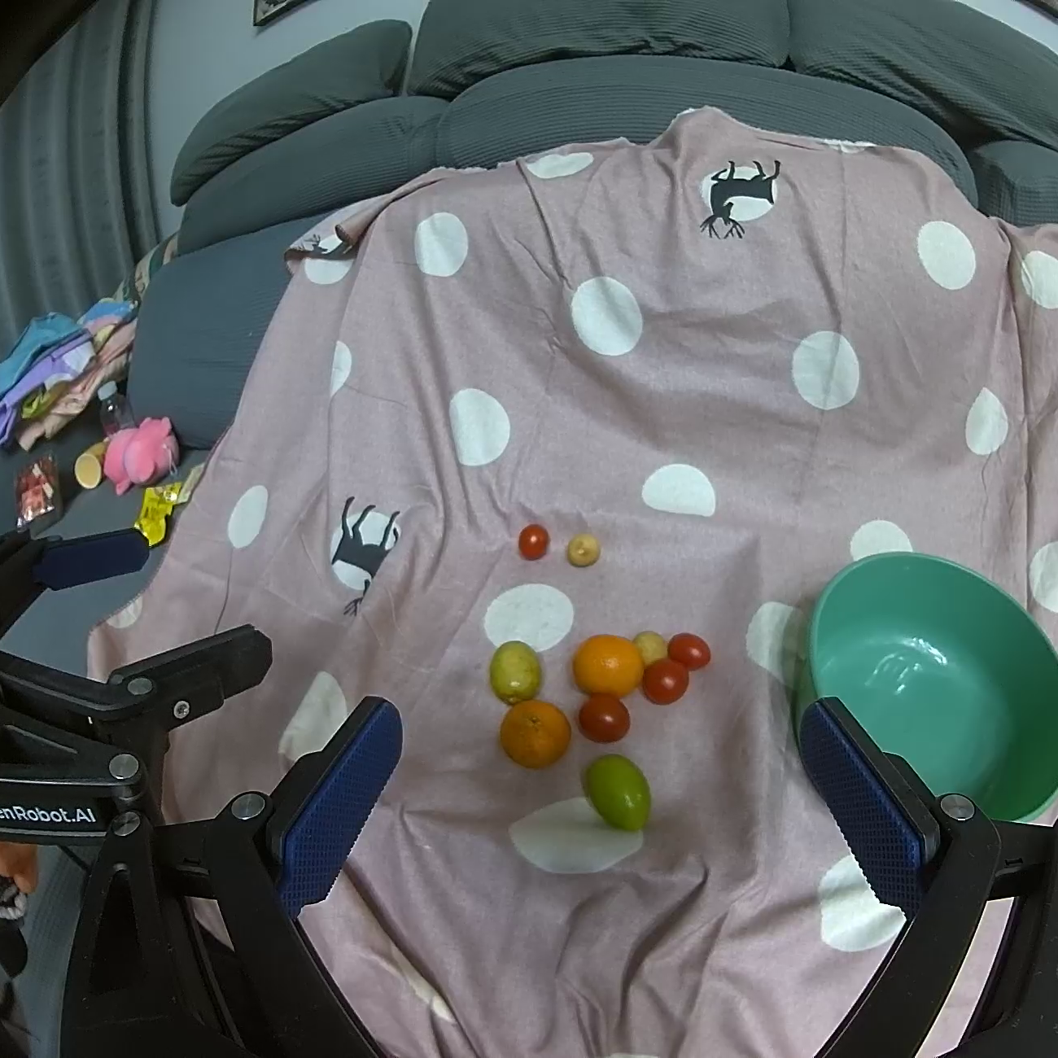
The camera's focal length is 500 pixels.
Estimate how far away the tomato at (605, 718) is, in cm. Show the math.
True size ≈ 3.1 cm
Endpoints: (578, 718), (630, 718)
Size in pixels = 630 - 578 = 52 px
Distance = focal length × true size / size in pixels = 500 × 3.1 / 52 = 29.8 cm
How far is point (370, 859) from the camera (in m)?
0.22
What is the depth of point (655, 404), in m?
0.43
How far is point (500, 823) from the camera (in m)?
0.24
